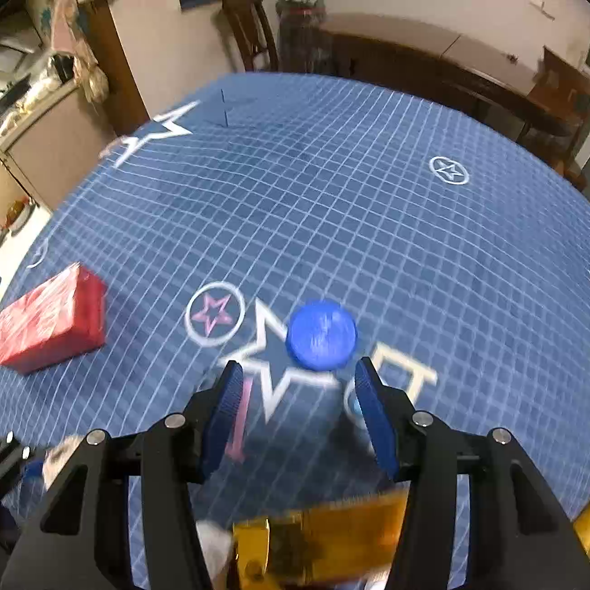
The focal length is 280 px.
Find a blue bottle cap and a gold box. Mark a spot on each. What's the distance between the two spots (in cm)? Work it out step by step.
Blue bottle cap: pixel (321, 335), depth ≈ 13.4 cm
Gold box: pixel (320, 540), depth ≈ 9.0 cm
Gap in the image plane ≈ 9.1 cm
Depth gap = 13.4 − 9.0 = 4.4 cm
Total distance = √(gap in the image plane² + depth gap²) = √(9.1² + 4.4²) = 10.1 cm
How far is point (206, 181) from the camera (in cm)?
20.0
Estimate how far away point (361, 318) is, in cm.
14.7
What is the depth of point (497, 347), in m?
0.13
